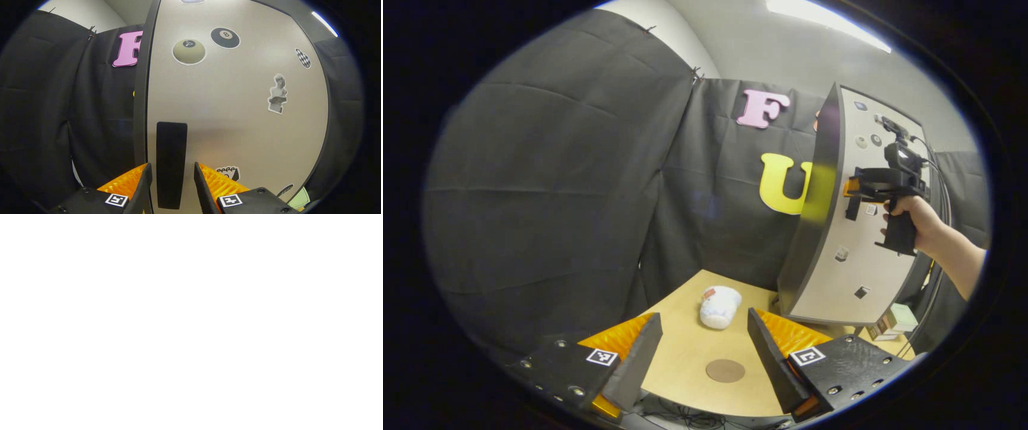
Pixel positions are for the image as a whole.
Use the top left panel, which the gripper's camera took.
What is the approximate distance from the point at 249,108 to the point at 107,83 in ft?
2.99

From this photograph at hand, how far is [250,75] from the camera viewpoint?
0.543ft

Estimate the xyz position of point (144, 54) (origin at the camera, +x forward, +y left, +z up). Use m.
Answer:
(0.159, 0.065, 0.089)

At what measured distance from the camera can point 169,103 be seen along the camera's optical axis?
0.16 m

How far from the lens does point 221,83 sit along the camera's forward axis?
0.17 meters

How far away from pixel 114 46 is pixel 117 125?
707 millimetres

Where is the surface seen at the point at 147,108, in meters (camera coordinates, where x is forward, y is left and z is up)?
(0.156, 0.057, -0.002)

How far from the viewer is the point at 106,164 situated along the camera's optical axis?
2.270 ft

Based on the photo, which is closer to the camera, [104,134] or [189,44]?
[189,44]

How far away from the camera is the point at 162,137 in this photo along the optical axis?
0.15m

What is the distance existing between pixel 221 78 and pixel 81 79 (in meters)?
1.07

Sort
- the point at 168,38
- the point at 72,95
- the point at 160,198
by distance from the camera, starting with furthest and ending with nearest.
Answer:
1. the point at 72,95
2. the point at 168,38
3. the point at 160,198

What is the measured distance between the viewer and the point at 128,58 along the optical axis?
2.554 ft

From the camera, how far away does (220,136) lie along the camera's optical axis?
16.0cm

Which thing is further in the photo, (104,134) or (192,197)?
(104,134)

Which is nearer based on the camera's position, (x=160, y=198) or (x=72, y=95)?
(x=160, y=198)

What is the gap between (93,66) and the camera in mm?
734

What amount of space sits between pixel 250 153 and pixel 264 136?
3.6cm

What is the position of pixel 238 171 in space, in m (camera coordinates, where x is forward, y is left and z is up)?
(0.156, -0.077, -0.109)

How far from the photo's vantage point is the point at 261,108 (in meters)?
0.16

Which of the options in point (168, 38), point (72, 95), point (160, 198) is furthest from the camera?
point (72, 95)

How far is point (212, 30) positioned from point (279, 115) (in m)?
0.19

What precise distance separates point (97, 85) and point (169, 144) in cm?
91.5
